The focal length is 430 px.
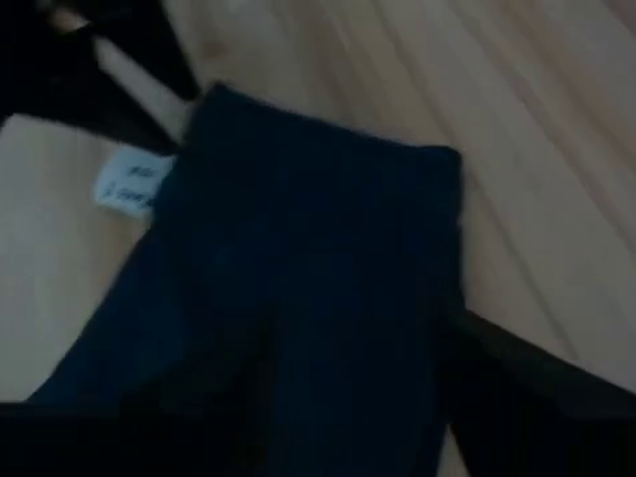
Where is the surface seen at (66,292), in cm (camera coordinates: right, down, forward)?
(-12.6, 2.7, 21.5)

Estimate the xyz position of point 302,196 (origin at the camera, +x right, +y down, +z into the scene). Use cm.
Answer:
(-0.7, -1.9, 20.3)

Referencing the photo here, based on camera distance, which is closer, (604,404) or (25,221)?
(604,404)

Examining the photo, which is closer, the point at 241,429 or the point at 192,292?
the point at 241,429

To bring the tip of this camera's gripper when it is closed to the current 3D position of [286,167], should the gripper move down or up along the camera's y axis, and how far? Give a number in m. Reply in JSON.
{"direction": "up", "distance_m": 0.054}

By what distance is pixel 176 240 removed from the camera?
20.8 centimetres

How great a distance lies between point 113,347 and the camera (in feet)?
0.661

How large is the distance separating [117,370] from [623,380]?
210 millimetres

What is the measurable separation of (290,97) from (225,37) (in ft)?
0.194

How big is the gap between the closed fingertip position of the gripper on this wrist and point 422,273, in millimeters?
81

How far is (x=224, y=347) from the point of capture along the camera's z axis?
0.250ft

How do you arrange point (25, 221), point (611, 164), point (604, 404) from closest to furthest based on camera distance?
1. point (604, 404)
2. point (611, 164)
3. point (25, 221)

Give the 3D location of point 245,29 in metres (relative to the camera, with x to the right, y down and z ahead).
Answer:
(-0.041, -0.117, 0.242)

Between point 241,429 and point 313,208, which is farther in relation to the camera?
point 313,208

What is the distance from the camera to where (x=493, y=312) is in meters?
0.174

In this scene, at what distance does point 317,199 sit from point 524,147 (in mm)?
95

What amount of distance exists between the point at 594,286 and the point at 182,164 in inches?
7.64

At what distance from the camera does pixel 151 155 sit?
8.99 inches

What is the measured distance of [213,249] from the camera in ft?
0.667

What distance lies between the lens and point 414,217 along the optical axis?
0.190 m

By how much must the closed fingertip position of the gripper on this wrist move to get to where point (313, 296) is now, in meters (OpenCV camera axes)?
(-0.012, 0.006, 0.079)

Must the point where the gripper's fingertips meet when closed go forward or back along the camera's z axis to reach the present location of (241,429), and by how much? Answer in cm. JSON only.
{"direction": "back", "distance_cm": 3.9}

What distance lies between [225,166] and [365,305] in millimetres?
98

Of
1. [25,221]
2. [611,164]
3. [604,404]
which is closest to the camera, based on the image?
[604,404]

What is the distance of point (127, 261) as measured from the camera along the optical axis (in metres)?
0.211

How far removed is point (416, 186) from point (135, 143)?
0.433 feet

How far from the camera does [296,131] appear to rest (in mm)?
215
